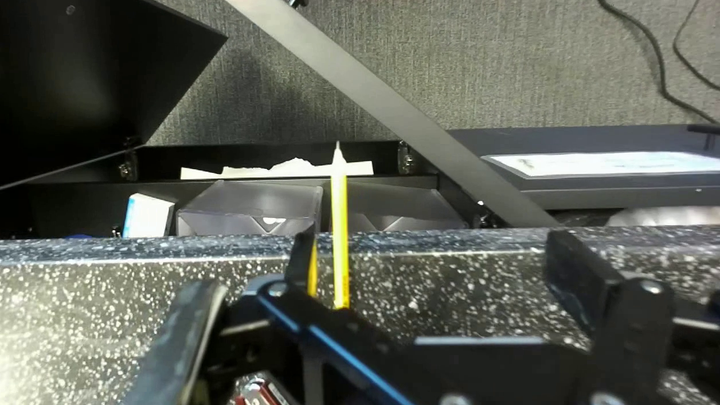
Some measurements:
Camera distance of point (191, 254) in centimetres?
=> roughly 22.3 cm
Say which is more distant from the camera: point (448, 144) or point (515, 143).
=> point (515, 143)
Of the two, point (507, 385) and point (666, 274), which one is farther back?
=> point (666, 274)
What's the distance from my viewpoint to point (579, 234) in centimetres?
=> roughly 23.8 cm
